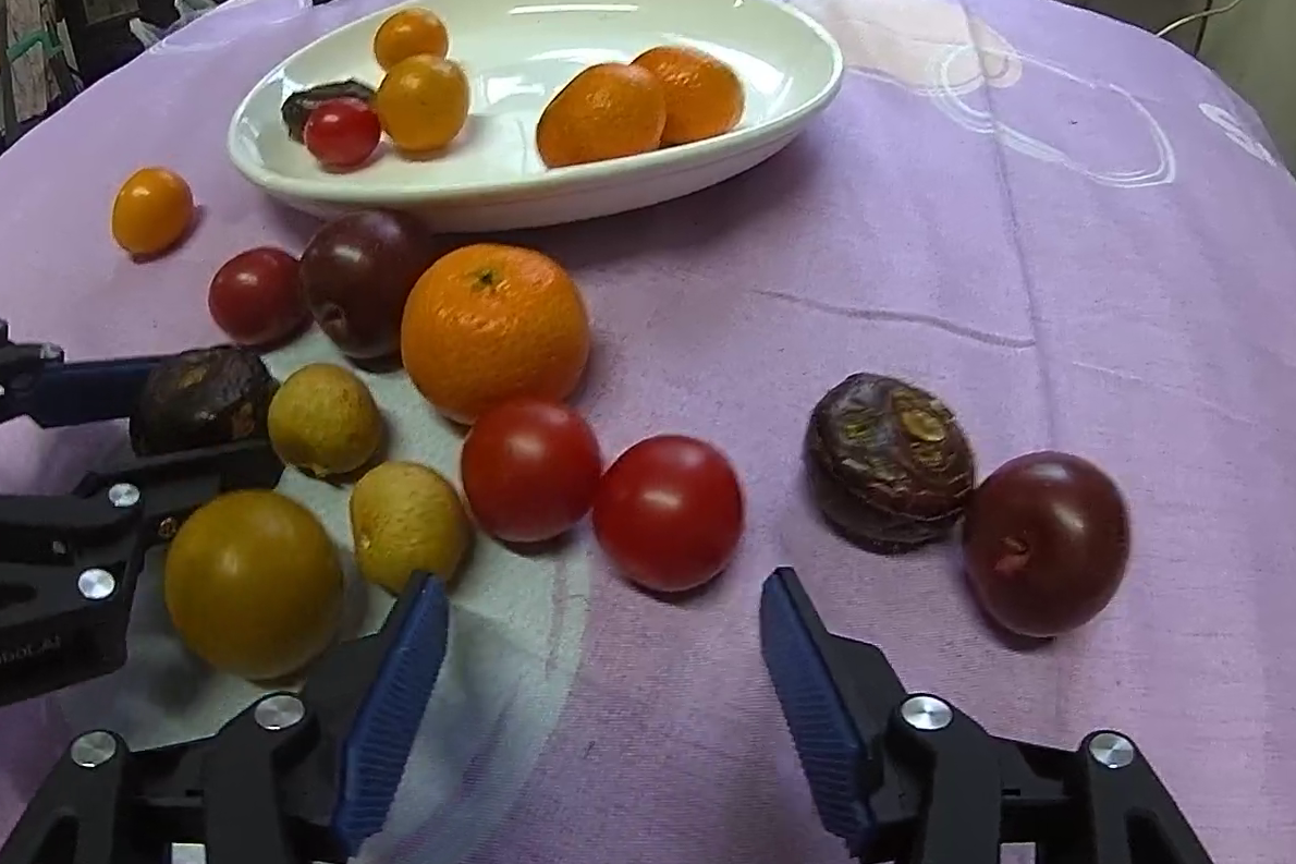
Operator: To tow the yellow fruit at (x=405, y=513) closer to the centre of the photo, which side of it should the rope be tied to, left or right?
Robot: right
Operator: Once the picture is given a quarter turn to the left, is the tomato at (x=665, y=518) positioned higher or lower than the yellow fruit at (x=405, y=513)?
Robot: higher
